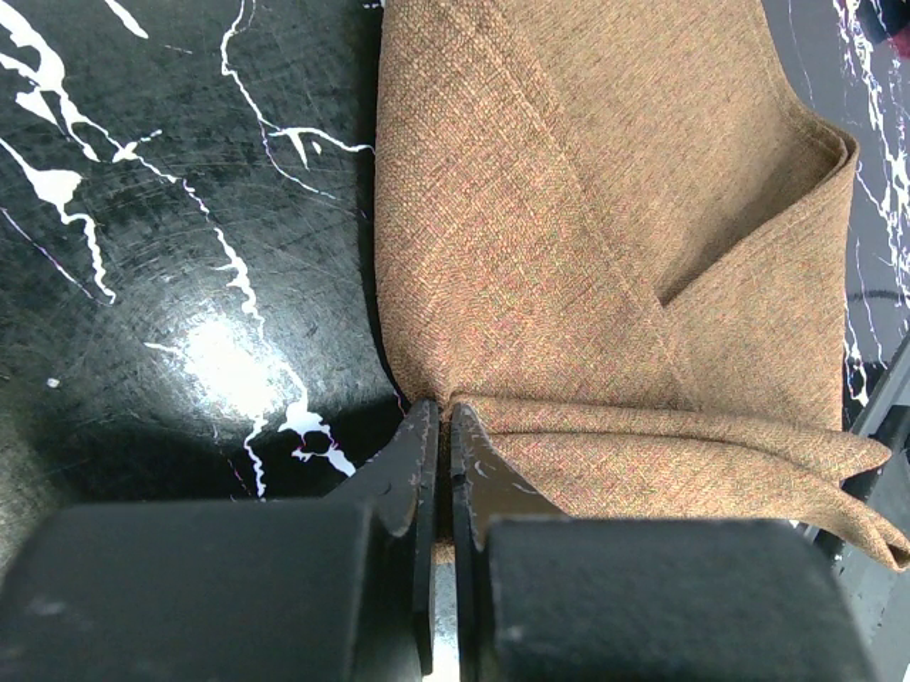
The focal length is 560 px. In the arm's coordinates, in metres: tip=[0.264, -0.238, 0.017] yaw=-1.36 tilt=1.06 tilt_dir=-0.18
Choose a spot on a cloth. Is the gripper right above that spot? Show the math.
Cloth: pixel (614, 195)
Where the gripper would land: (449, 418)
Error right in the image ≈ 0.068 m
Error up in the image ≈ 0.076 m
Image right, in the arm's axes = (cos(yaw), sin(yaw)) = (cos(-1.36), sin(-1.36)) = (0.209, -0.978)
Image up, in the arm's axes = (-sin(yaw), cos(yaw)) = (0.978, 0.209)
Move = error right × image right + error up × image up = 0.068 × (0.209, -0.978) + 0.076 × (0.978, 0.209) = (0.089, -0.051) m
Goal = tip + move = (0.264, -0.238) + (0.089, -0.051) = (0.353, -0.289) m
Length of the move = √(0.089² + (-0.051)²) = 0.103 m
Lined up (within 0.02 m)? 0.103 ≥ 0.02, so no
